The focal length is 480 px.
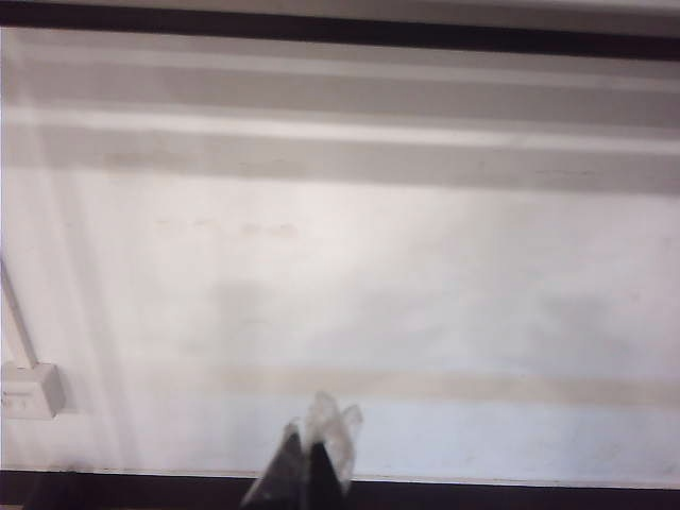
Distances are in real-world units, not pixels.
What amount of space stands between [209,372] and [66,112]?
1.300 feet

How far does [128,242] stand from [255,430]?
14.64 inches

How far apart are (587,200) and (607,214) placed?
3.7 centimetres

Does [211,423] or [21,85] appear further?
[211,423]

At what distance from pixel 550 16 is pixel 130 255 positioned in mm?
543

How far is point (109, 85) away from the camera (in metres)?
0.524

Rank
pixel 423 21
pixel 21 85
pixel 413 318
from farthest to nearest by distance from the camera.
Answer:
pixel 413 318 → pixel 21 85 → pixel 423 21

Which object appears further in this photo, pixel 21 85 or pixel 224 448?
pixel 224 448

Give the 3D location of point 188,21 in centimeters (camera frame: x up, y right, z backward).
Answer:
(13.3, -9.1, -27.4)

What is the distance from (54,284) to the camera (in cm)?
63.6

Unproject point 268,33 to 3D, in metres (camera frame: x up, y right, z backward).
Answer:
(0.129, -0.047, -0.280)

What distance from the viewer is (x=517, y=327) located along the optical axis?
0.709m

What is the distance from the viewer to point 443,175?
1.939 feet

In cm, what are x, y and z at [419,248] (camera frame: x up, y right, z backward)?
(1.1, 9.3, -63.6)

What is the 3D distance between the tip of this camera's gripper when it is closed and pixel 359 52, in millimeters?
489

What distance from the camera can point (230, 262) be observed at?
0.637 m

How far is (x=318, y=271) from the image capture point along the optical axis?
2.126 ft

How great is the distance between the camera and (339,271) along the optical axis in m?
0.649

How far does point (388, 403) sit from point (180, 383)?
323 millimetres

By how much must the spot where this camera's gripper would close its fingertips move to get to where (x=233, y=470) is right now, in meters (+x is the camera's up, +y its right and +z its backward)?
(-0.332, -0.191, -0.742)

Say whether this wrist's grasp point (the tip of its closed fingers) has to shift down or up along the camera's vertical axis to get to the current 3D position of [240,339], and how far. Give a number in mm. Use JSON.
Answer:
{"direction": "down", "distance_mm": 82}

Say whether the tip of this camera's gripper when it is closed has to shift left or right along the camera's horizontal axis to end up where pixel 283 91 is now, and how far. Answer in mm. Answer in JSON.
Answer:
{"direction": "left", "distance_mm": 64}

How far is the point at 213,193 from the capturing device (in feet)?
1.945

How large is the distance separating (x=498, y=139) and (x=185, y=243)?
0.410 meters

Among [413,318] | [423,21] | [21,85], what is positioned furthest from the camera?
[413,318]

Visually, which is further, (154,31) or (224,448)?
(224,448)

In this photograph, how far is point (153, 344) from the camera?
693mm
